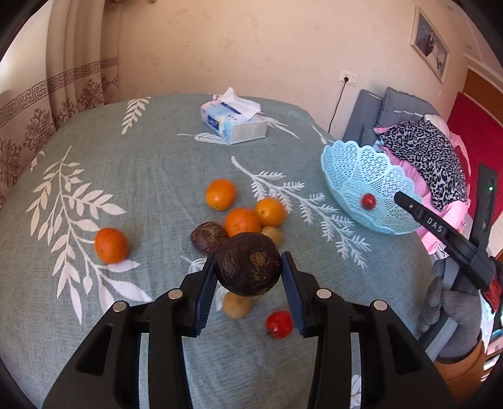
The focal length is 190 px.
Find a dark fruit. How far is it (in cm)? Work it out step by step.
Pixel: (248, 260)
Edges: (248, 232), (248, 296)
Apparent span = 296 - 232 = 64 px
True span ≈ 3.8 cm
Depth = focal length * true span / apparent span = 190 * 3.8 / 64 = 11.3 cm
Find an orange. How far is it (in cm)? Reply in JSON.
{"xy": [110, 243], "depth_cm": 15.3}
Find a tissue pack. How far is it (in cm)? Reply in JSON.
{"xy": [224, 120], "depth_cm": 33.4}
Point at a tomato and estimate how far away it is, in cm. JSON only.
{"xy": [278, 324], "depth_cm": 14.5}
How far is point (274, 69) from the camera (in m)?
0.96
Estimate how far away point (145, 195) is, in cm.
23.9
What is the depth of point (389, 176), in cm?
32.0
